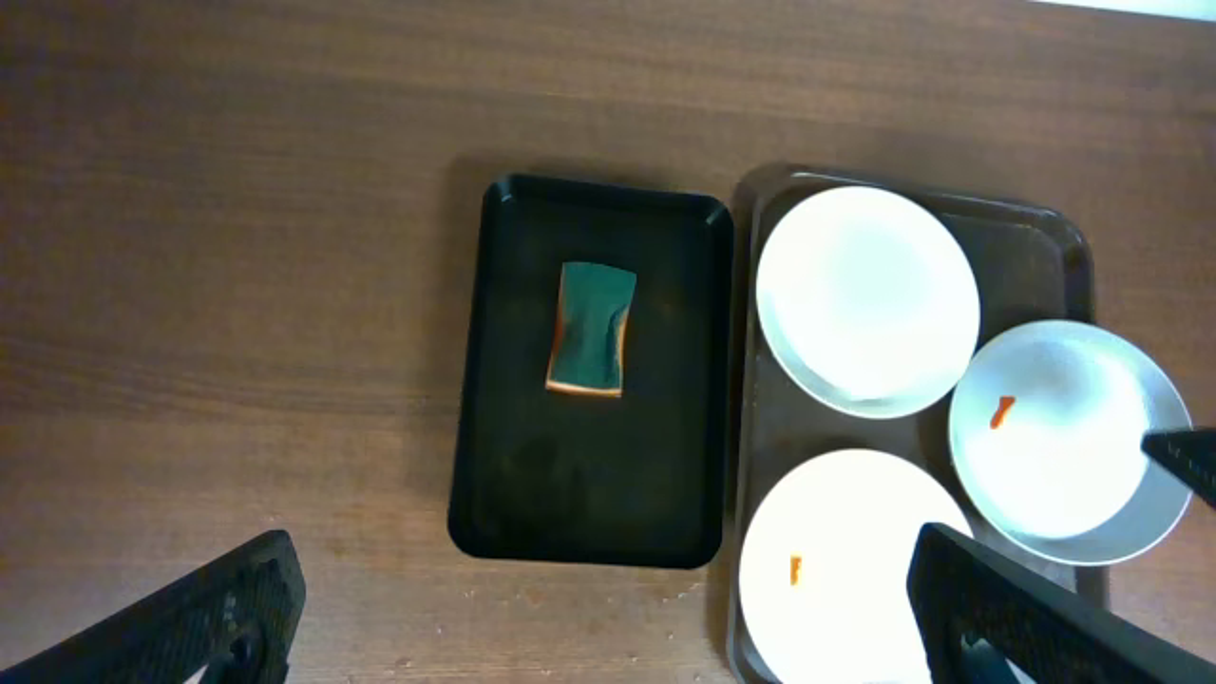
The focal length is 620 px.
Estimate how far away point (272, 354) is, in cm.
44.8
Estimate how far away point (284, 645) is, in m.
0.092
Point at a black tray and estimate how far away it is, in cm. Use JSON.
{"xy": [589, 485], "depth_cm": 45.9}
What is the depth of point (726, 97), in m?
0.533
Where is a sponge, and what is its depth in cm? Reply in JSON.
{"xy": [597, 285], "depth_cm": 46.2}
